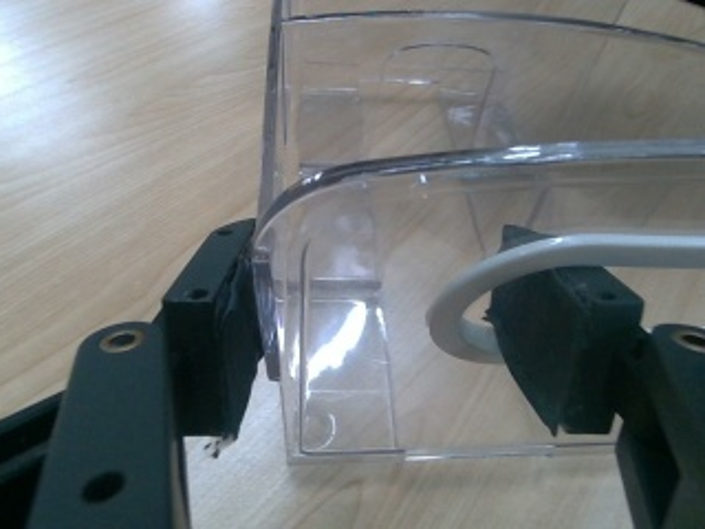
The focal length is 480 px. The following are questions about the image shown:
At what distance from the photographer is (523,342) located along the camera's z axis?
0.098 meters

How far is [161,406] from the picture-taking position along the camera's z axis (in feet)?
0.202

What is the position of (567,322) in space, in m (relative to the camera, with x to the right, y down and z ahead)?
(0.037, 0.010, 0.083)

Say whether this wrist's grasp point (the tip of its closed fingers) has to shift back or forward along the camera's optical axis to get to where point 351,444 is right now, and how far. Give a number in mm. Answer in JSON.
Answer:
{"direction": "forward", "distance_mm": 71}

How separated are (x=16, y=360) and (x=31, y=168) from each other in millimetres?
115

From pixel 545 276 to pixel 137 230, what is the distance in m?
0.203

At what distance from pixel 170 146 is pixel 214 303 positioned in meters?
0.223

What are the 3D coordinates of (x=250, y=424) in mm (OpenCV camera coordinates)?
(-39, 61, 183)

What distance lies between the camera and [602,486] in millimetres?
182

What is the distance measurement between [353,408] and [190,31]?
0.986 ft

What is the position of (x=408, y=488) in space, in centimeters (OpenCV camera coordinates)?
(2.1, 8.2, 17.5)

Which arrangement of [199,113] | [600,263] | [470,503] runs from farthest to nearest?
1. [199,113]
2. [470,503]
3. [600,263]

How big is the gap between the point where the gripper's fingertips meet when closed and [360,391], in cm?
9.7

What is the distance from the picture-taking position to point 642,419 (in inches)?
2.87

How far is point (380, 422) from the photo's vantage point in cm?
18.9

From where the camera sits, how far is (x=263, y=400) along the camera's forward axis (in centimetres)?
19.0

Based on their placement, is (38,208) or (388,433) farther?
(38,208)

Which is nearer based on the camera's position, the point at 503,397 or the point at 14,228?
the point at 503,397

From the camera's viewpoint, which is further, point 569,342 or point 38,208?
point 38,208

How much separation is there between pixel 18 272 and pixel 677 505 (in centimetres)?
24.7

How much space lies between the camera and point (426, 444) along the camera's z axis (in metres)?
0.186

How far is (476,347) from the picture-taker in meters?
0.110

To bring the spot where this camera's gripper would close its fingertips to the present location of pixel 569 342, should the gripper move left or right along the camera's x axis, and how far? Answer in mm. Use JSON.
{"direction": "right", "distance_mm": 28}

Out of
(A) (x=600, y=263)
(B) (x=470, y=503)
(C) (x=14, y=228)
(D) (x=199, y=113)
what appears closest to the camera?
(A) (x=600, y=263)

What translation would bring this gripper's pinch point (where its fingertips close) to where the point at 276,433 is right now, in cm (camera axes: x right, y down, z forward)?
(-3.8, 6.2, 7.1)

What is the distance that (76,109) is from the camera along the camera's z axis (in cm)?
28.4
